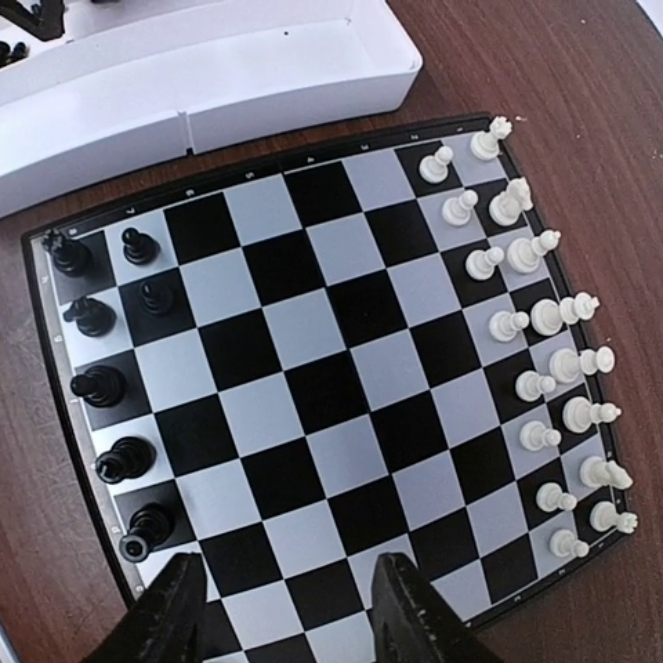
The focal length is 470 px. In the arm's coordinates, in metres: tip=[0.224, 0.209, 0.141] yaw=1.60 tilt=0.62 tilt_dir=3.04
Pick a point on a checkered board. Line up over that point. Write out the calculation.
Checkered board: at (316, 375)
Spot straight below the gripper: (266, 498)
Offset right in the image ≈ 0.025 m
Offset up in the image ≈ 0.056 m
Image right, in the arm's axes = (cos(yaw), sin(yaw)) = (cos(1.60), sin(1.60)) = (-0.029, 1.000)
Image up, in the arm's axes = (-sin(yaw), cos(yaw)) = (-1.000, -0.029)
Move = offset right × image right + offset up × image up = 0.025 × (-0.029, 1.000) + 0.056 × (-1.000, -0.029) = (-0.057, 0.023) m
New position = tip + move = (0.224, 0.209) + (-0.057, 0.023) = (0.167, 0.232) m
Length of the move = √((-0.057)² + 0.023²) = 0.061 m
Lined up to begin with (within 0.02 m)? 0.061 ≥ 0.02, so no
